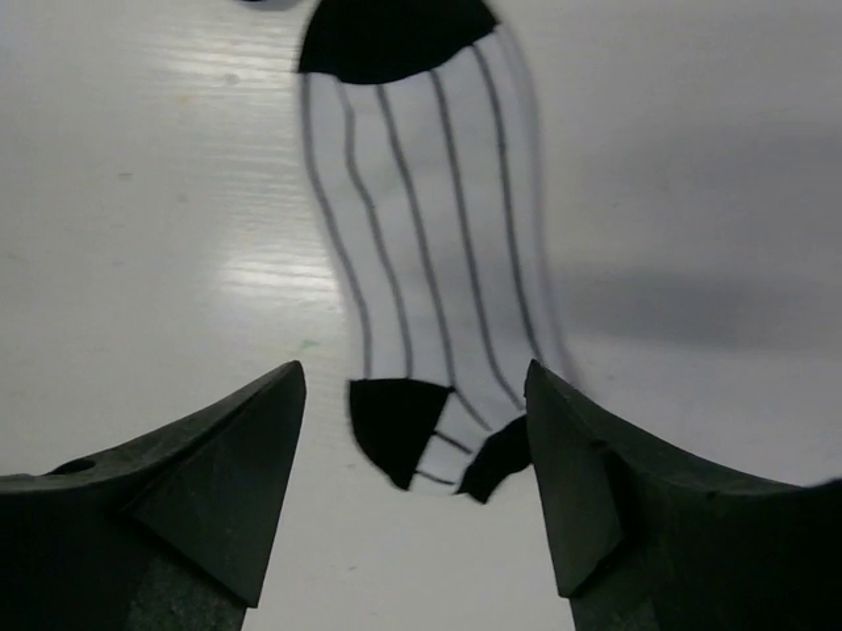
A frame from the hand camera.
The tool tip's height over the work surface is 6.5 cm.
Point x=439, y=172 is 0.0 cm above the work surface.
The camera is 19.6 cm above the work surface.
